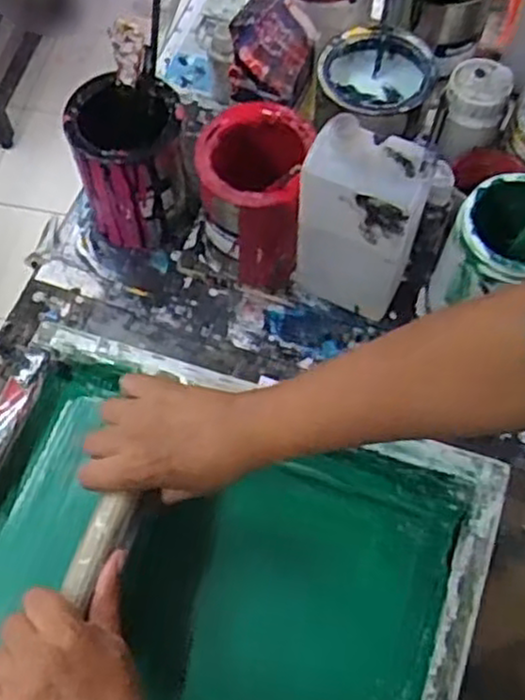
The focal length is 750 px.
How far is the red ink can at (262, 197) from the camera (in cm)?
72.7
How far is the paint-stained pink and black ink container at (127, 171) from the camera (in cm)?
75.7
